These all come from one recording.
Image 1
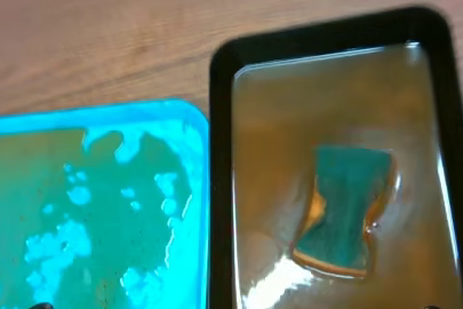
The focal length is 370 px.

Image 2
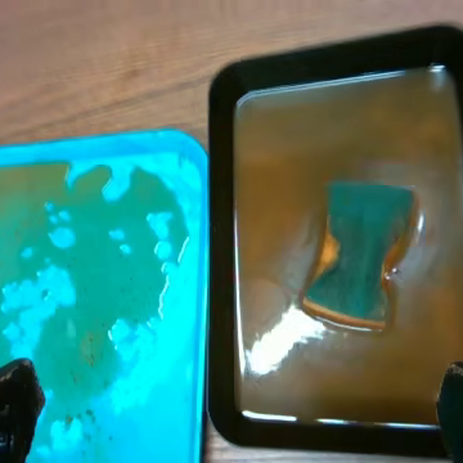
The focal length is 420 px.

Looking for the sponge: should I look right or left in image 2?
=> right
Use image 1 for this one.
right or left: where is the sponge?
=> right
